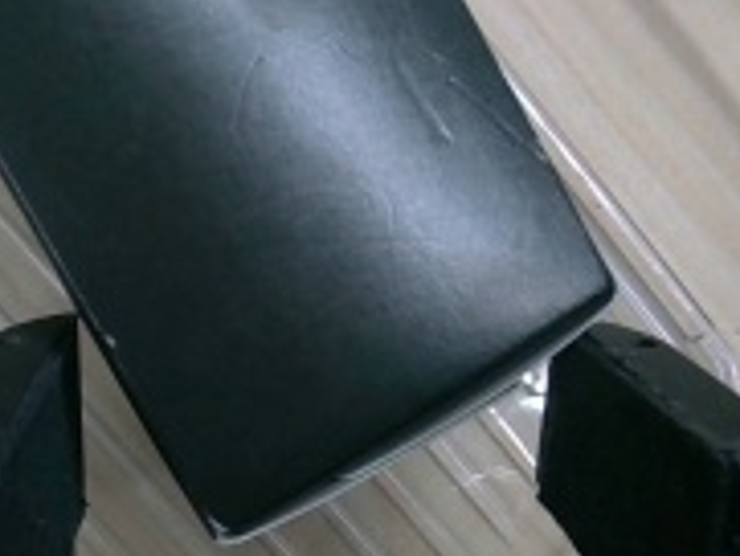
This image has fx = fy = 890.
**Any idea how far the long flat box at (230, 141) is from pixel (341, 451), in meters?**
0.037 m.

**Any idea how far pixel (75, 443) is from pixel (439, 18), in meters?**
0.062 m.

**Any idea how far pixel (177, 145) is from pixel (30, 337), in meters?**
0.027 m.

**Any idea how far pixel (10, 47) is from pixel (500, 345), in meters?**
0.065 m.

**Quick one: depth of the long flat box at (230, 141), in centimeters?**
10.0 cm.

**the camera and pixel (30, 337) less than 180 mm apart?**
Yep.

